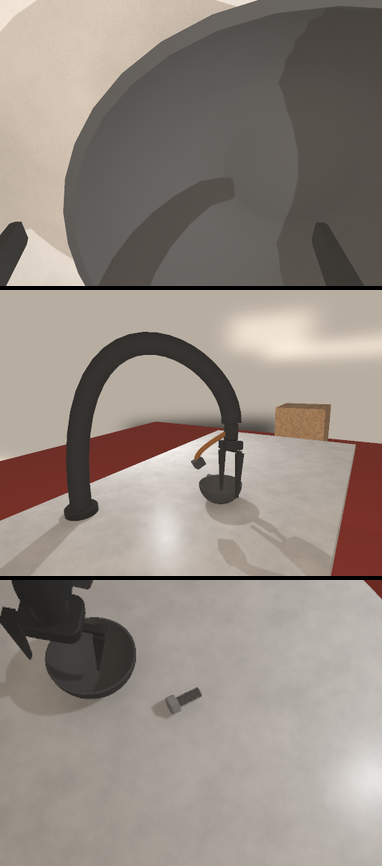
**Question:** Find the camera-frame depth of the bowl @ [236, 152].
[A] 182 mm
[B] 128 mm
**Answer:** [B] 128 mm

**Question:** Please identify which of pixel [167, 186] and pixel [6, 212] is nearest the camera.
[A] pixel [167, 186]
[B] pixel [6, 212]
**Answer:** [A] pixel [167, 186]

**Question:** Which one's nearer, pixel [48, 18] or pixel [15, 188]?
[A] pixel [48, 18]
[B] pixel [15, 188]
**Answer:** [A] pixel [48, 18]

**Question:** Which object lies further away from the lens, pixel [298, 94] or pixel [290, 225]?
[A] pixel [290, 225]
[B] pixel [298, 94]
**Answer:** [A] pixel [290, 225]

